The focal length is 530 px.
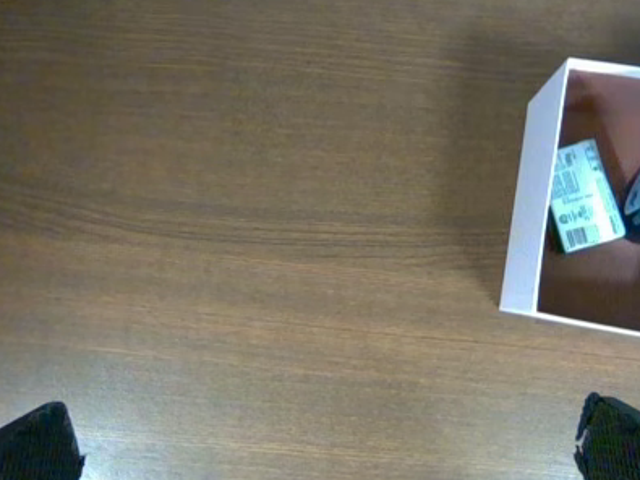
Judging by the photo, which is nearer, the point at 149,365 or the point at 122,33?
the point at 149,365

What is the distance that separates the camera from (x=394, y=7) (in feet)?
1.615

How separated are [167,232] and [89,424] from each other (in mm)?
184

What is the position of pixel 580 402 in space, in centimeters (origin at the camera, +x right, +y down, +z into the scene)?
(22.3, 13.9, 43.9)

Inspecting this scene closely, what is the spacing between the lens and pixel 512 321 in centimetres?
45.1

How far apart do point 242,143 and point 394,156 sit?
14.1cm

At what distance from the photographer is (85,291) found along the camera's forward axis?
0.487 m

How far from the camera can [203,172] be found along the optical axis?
0.490 m

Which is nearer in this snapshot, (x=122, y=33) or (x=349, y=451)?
(x=349, y=451)

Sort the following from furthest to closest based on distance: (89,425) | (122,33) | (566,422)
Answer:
(122,33) → (89,425) → (566,422)

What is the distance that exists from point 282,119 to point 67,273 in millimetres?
245

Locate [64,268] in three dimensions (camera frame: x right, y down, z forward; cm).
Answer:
(-23.6, 2.6, 49.2)

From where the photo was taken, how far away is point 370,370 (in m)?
0.458

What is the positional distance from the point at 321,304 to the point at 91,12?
362 millimetres

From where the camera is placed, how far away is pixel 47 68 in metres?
0.516

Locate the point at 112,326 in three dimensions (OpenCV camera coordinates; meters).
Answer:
(-0.188, 0.079, 0.482)

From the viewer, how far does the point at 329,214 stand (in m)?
0.475

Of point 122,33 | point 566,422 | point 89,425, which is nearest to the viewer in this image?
point 566,422

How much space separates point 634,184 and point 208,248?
0.376m

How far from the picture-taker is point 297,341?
18.33 inches

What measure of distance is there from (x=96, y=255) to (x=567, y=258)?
0.424m

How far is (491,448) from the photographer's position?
442 mm
